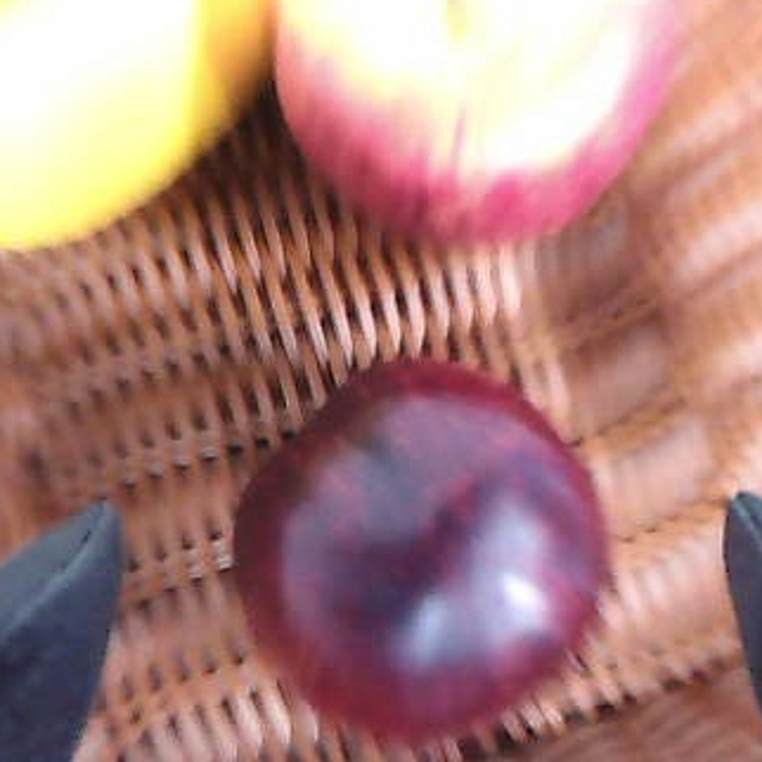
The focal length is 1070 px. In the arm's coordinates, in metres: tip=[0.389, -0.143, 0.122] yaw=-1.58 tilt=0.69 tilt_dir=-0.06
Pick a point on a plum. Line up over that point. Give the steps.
Plum: pixel (422, 550)
Where the gripper would land: (426, 551)
Error right in the picture ~ 0.000 m
Error up in the picture ~ 0.000 m
Picture right, in the arm's axes = (cos(yaw), sin(yaw)) = (cos(-1.58), sin(-1.58)) = (-0.009, -1.000)
Picture up, in the arm's axes = (-sin(yaw), cos(yaw)) = (1.000, -0.009)
Move = error right * picture right + error up * picture up = 0.000 * (-0.009, -1.000) + 0.000 * (1.000, -0.009) = (0.000, 0.000) m
Target = tip + move = (0.389, -0.143) + (0.000, 0.000) = (0.389, -0.143) m
Distance to move = sqrt(0.000**2 + 0.000**2) = 0.000 m
Lined up before the move (within 0.02 m)? 0.000 < 0.02, so yes
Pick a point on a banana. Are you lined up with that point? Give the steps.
Banana: pixel (57, 57)
Where the gripper would land: (426, 551)
Error right in the picture ~ -0.059 m
Error up in the picture ~ 0.077 m
Picture right, in the arm's axes = (cos(yaw), sin(yaw)) = (cos(-1.58), sin(-1.58)) = (-0.009, -1.000)
Picture up, in the arm's axes = (-sin(yaw), cos(yaw)) = (1.000, -0.009)
Move = error right * picture right + error up * picture up = -0.059 * (-0.009, -1.000) + 0.077 * (1.000, -0.009) = (0.078, 0.058) m
Target = tip + move = (0.389, -0.143) + (0.078, 0.058) = (0.467, -0.085) m
Distance to move = sqrt(0.078**2 + 0.058**2) = 0.097 m
Lined up (within 0.02 m)? 0.097 >= 0.02, so no
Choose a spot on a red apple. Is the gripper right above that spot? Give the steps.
Red apple: pixel (469, 13)
Where the gripper would land: (426, 551)
Error right in the picture ~ 0.007 m
Error up in the picture ~ 0.082 m
Picture right, in the arm's axes = (cos(yaw), sin(yaw)) = (cos(-1.58), sin(-1.58)) = (-0.009, -1.000)
Picture up, in the arm's axes = (-sin(yaw), cos(yaw)) = (1.000, -0.009)
Move = error right * picture right + error up * picture up = 0.007 * (-0.009, -1.000) + 0.082 * (1.000, -0.009) = (0.082, -0.008) m
Target = tip + move = (0.389, -0.143) + (0.082, -0.008) = (0.471, -0.151) m
Distance to move = sqrt(0.082**2 + (-0.008)**2) = 0.082 m
Lined up (within 0.02 m)? 0.082 >= 0.02, so no
